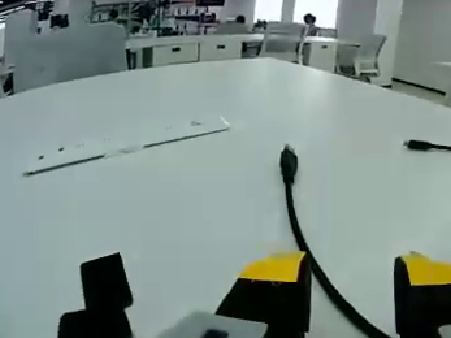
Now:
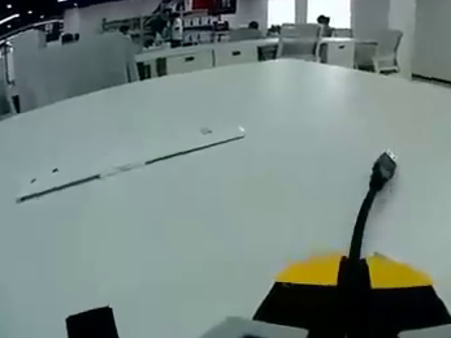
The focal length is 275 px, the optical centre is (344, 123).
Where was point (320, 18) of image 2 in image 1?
[306, 17]
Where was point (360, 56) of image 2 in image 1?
[342, 57]
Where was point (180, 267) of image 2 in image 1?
[178, 228]
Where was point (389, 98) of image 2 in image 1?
[360, 102]
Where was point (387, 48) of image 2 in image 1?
[370, 51]
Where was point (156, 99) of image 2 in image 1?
[149, 88]
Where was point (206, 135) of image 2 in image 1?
[195, 127]
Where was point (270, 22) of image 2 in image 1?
[257, 17]
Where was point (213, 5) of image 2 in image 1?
out of view
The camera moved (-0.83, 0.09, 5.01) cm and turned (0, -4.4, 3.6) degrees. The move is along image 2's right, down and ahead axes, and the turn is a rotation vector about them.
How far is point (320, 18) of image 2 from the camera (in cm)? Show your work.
Same point in image 1: (306, 17)
Lens distortion: too large to triangulate
Estimated depth ≈ 521.0 cm
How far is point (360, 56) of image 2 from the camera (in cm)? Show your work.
Same point in image 1: (342, 57)
Lens distortion: small
Corrected for the turn = (342, 57) rotated by (0, 4.4, -3.6) degrees = (359, 56)
Shift in x = 359 - 360 = -1 px, too small to triangulate
Estimated depth ≈ 329.0 cm
